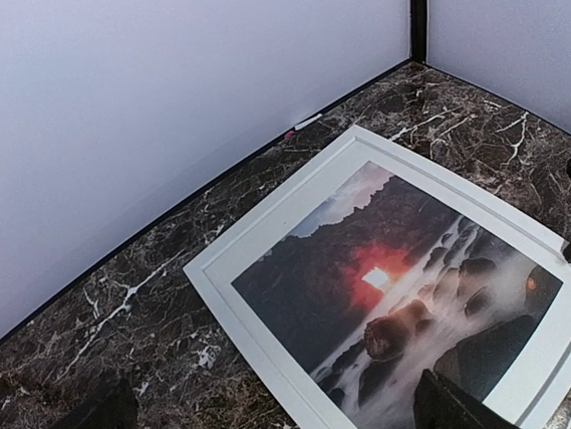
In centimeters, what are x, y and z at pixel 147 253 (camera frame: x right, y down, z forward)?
(-21.3, 6.0, 50.0)

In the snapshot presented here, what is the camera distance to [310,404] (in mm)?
324

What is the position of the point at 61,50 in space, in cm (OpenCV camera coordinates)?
(-27.5, -20.5, 33.0)

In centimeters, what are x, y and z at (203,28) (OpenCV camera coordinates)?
(-11.5, -26.7, 43.6)

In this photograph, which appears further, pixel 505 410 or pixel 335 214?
pixel 335 214

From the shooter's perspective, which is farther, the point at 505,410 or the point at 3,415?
the point at 3,415

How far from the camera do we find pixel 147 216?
0.547m

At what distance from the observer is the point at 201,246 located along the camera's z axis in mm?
489

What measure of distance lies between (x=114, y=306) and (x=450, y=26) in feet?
2.846

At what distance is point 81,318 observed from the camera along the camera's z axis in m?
0.442

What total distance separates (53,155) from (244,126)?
316mm

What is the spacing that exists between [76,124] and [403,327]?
0.483 metres

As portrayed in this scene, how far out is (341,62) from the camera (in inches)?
25.09

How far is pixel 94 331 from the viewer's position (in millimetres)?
425

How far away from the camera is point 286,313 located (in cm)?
39.9

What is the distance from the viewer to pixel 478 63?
25.59 inches

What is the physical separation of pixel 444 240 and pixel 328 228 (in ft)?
0.515

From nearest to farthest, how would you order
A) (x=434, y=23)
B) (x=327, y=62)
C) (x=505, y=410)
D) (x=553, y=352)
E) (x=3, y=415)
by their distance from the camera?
1. (x=505, y=410)
2. (x=553, y=352)
3. (x=3, y=415)
4. (x=327, y=62)
5. (x=434, y=23)

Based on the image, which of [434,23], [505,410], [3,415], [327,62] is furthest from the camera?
[434,23]

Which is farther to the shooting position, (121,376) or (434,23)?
(434,23)

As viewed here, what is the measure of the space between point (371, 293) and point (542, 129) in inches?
18.57

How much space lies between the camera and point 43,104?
35.1 centimetres

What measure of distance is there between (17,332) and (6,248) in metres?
0.160
